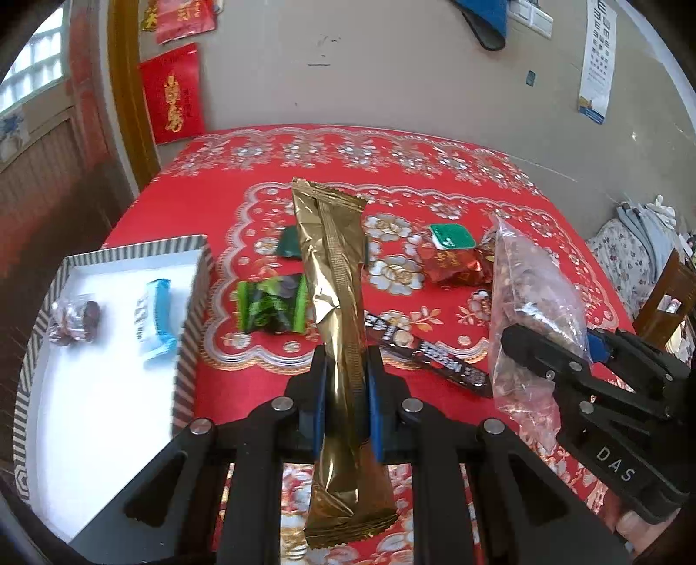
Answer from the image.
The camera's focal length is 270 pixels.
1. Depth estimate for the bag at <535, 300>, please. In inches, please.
4.4 inches
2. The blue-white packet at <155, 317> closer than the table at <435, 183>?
Yes
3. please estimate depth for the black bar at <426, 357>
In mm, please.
204 millimeters
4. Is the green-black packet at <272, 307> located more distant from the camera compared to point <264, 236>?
No
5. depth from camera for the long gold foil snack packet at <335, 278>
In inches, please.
4.5 inches
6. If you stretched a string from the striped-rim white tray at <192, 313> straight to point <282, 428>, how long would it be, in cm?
15.6 centimeters
